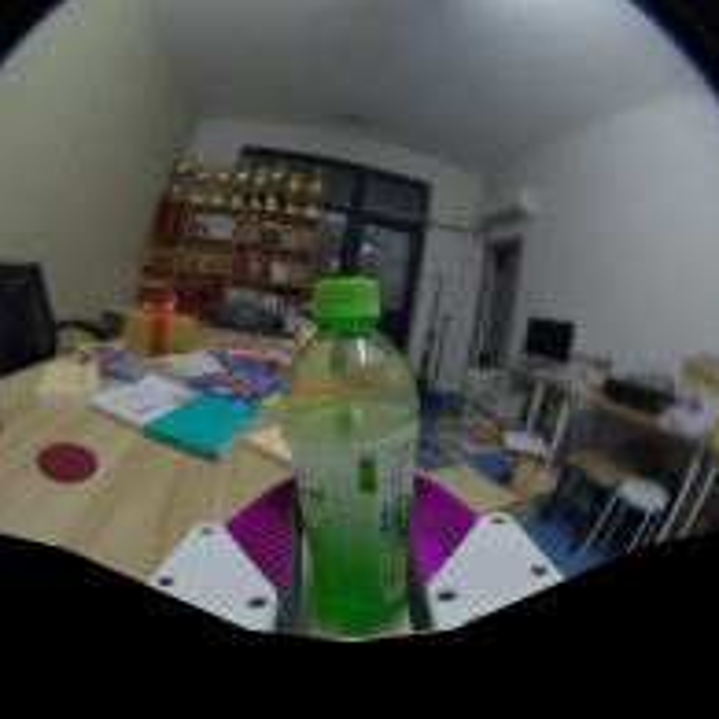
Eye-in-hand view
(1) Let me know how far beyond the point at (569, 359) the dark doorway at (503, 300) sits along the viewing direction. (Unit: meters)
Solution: Roughly 1.50 meters
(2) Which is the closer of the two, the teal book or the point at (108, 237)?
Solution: The teal book
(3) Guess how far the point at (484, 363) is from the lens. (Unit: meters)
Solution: Roughly 3.98 meters
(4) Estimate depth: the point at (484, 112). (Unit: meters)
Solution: Roughly 2.10 meters
